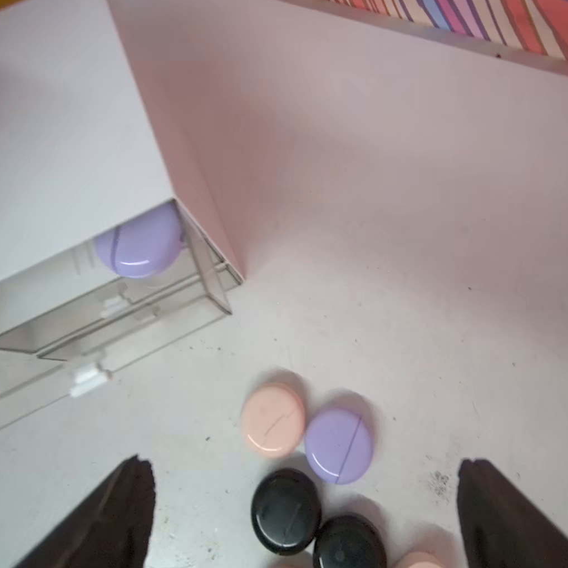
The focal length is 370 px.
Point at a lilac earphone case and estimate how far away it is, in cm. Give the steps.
Position in the image: (140, 242)
Endpoints: (106, 265), (182, 228)
Apparent size = √((182 - 106)² + (265 - 228)²) = 85 px
Actual size ≈ 4.5 cm
Depth = focal length · actual size / apparent size = 370 · 4.5 / 85 = 19.6 cm
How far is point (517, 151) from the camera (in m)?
0.36
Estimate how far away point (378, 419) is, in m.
0.29
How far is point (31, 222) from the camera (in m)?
0.19
